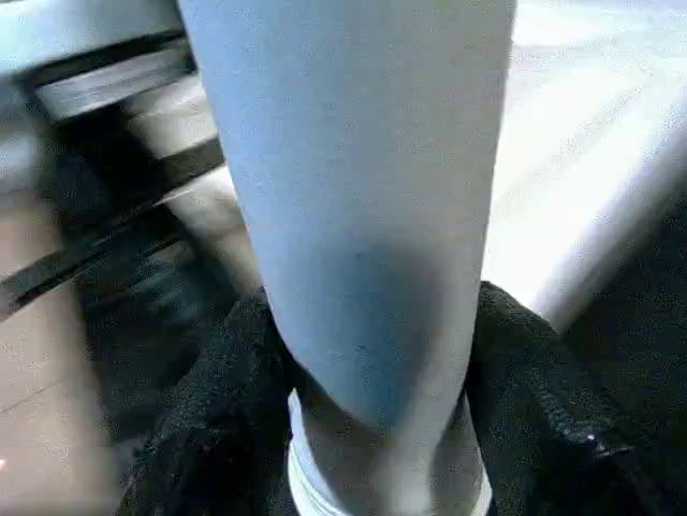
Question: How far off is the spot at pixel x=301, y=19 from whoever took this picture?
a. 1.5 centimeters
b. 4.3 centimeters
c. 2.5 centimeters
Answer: b

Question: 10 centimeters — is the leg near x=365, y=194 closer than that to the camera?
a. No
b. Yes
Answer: b

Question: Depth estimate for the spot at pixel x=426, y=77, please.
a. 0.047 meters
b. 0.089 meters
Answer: a

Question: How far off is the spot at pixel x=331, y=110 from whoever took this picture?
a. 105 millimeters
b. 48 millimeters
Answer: b

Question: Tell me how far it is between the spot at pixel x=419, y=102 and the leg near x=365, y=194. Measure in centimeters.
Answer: 1.2 centimeters

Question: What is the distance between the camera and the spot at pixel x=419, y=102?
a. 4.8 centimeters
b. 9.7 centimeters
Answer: a

